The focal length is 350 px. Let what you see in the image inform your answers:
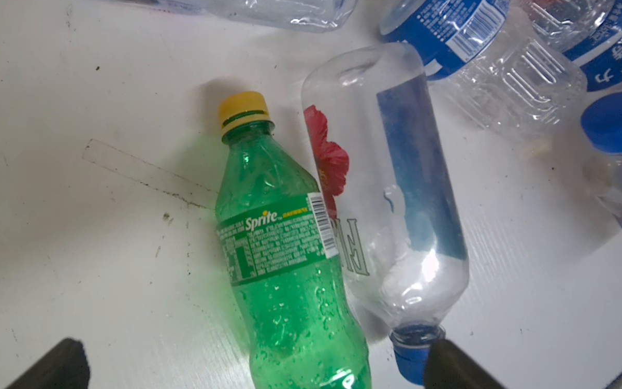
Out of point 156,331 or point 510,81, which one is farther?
point 510,81

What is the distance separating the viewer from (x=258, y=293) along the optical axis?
0.17 meters

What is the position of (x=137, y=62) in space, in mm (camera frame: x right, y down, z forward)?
(-105, -75, 190)

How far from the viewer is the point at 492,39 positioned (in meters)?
0.22

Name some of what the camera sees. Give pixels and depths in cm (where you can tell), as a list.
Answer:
- Sprite bottle [277, 261]: 16.6 cm
- clear blue-capped bottle [386, 197]

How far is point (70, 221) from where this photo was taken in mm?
178

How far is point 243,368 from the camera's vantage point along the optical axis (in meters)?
0.22

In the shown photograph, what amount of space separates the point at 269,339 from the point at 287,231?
0.157 ft

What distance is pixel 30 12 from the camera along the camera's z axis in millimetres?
167

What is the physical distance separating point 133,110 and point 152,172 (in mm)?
37

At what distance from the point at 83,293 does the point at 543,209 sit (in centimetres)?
33.9

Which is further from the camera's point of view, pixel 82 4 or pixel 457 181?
pixel 457 181

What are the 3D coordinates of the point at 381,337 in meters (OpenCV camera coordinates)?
(0.045, 0.090, 0.258)

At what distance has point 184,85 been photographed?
0.20 m

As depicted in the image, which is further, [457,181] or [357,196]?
[457,181]

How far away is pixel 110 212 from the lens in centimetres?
18.6

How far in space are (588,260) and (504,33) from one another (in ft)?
0.69

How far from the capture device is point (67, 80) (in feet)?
0.57
